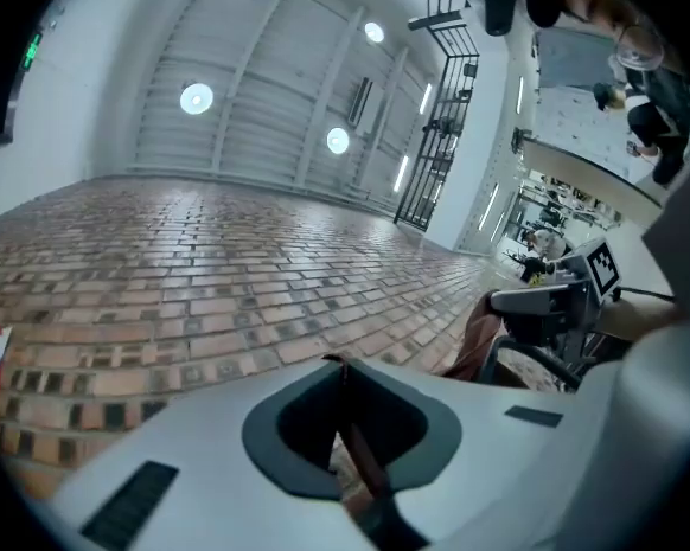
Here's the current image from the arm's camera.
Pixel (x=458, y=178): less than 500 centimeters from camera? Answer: yes
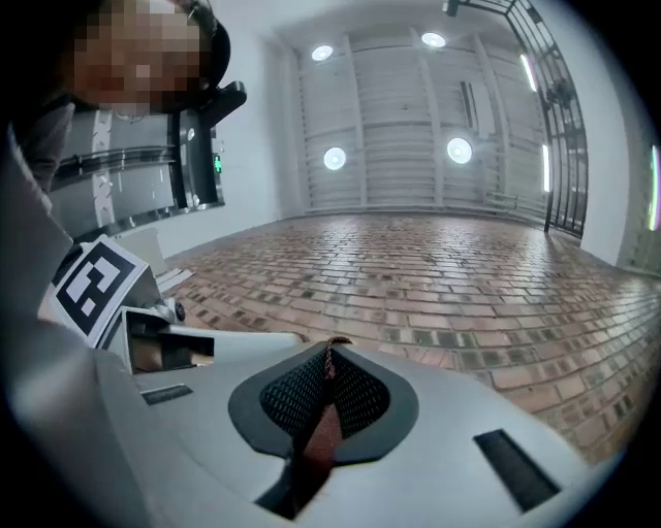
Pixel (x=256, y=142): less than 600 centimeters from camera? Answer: yes
